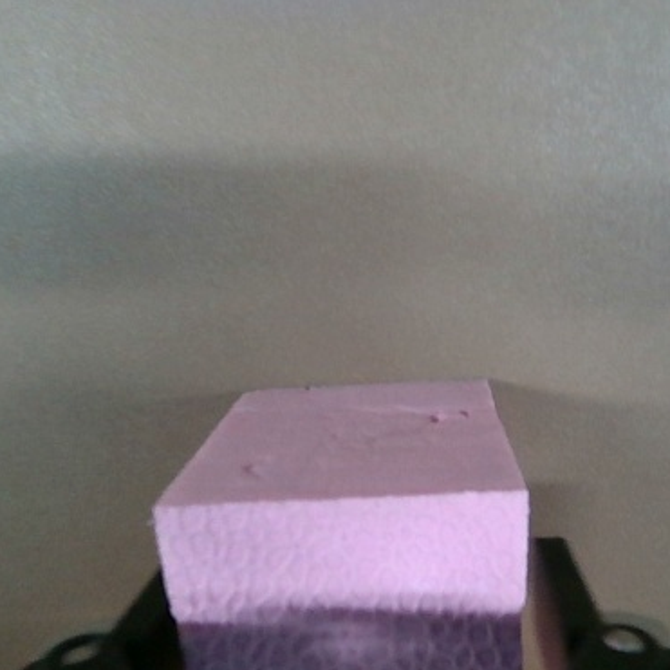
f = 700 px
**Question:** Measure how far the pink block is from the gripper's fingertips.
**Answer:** It's 2.2in.

